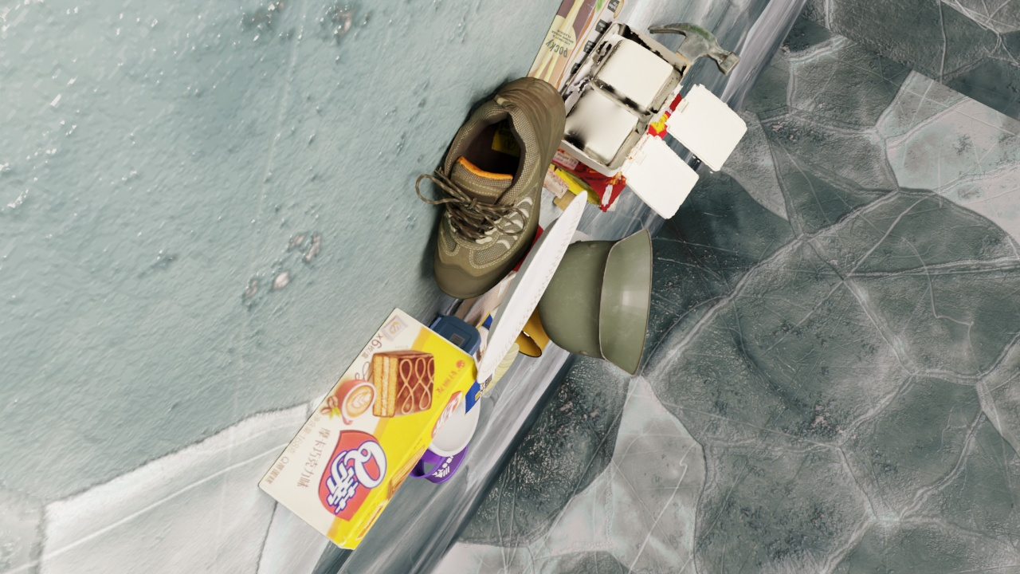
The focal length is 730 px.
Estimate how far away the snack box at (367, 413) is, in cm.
77.1
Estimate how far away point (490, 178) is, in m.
0.638
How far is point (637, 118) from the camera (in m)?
0.746
